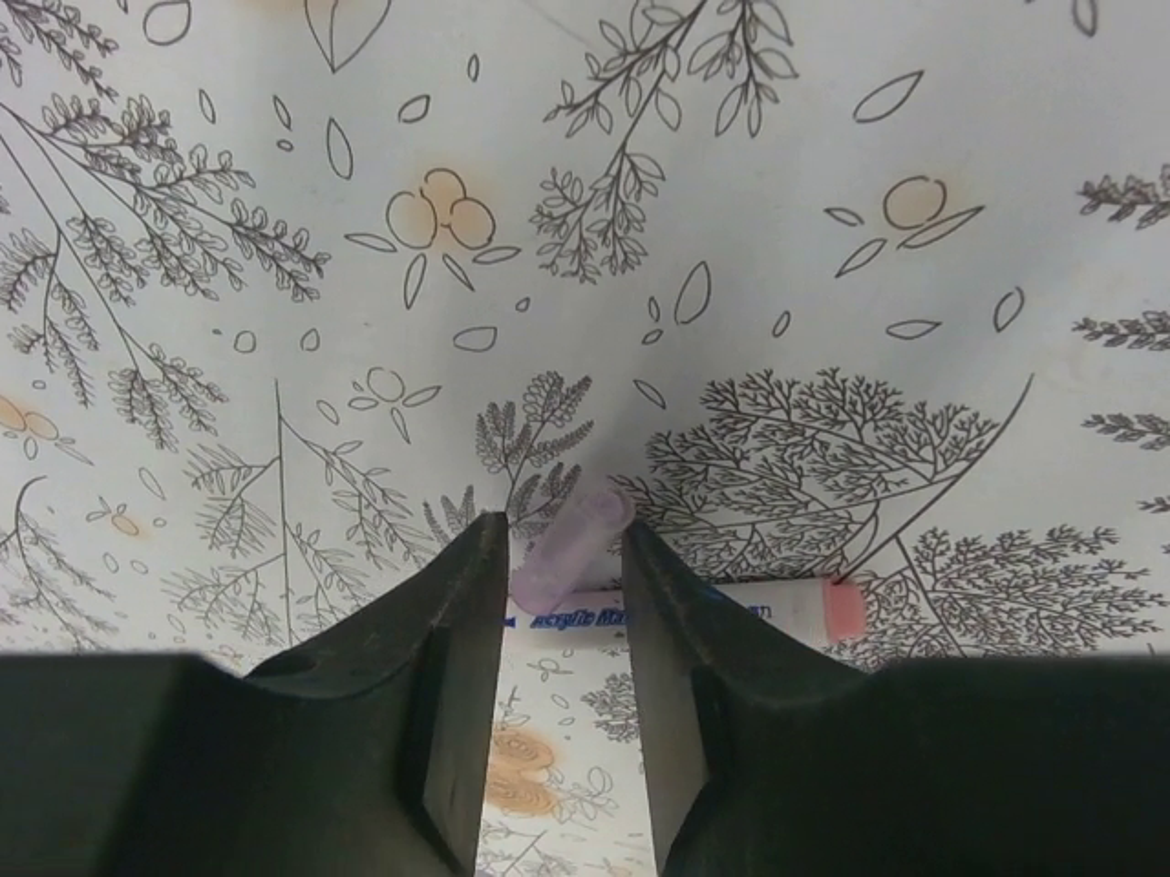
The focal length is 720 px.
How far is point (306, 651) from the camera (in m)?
0.079
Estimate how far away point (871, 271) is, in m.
0.100
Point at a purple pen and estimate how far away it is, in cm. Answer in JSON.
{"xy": [595, 512], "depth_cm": 14.4}
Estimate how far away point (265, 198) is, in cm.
11.6
